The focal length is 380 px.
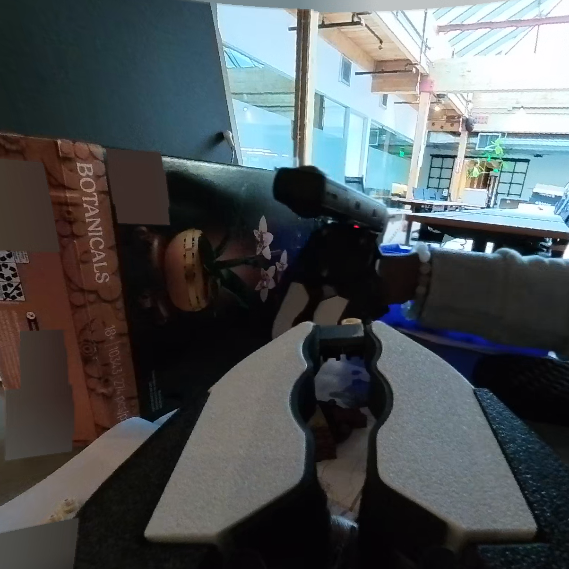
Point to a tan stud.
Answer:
(351, 321)

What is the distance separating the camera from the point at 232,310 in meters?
0.355

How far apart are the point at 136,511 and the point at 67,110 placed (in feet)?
1.197

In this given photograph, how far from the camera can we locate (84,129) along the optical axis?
0.368 meters

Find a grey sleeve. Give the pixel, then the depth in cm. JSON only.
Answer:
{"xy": [515, 291], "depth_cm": 32.3}

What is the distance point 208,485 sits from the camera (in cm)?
6.9

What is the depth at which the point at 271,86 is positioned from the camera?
5.305 metres

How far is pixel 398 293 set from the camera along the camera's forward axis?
0.366m

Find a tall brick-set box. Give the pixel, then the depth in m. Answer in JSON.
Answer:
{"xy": [83, 281], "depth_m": 0.247}

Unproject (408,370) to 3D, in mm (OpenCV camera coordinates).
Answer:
(33, 23, 95)

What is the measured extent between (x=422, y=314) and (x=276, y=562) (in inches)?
10.68

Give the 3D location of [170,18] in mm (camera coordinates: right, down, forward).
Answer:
(-104, -255, 453)

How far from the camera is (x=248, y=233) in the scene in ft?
1.174

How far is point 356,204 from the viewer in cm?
30.9

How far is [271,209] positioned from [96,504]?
330 mm

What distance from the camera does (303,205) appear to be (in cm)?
29.0

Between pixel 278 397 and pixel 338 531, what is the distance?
139mm
